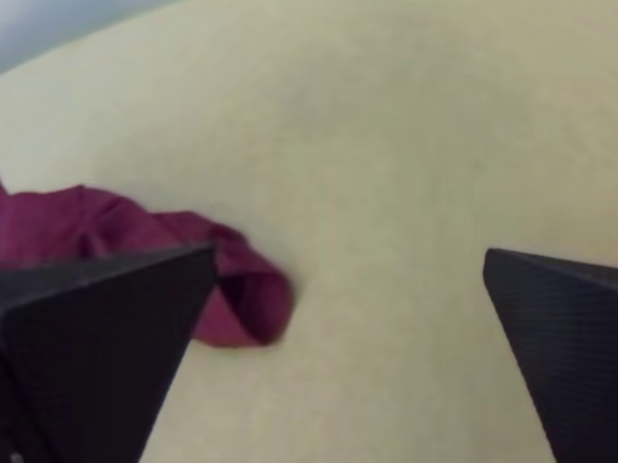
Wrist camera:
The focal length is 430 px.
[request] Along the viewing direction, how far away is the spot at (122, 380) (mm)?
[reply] approximately 71 mm
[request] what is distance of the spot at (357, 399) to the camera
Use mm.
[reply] approximately 204 mm
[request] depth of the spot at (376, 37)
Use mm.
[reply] approximately 321 mm
